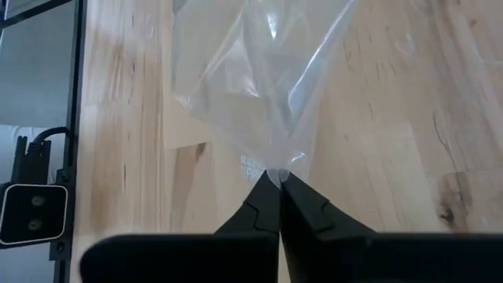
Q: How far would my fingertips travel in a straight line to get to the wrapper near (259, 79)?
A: Roughly 3.8 inches.
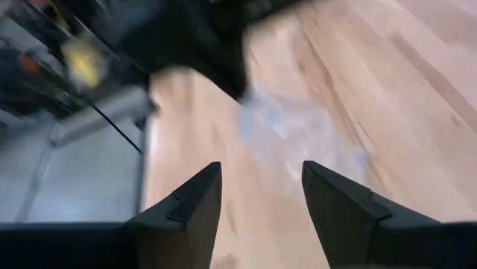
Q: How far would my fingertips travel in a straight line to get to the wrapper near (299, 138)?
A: Roughly 8.3 inches.
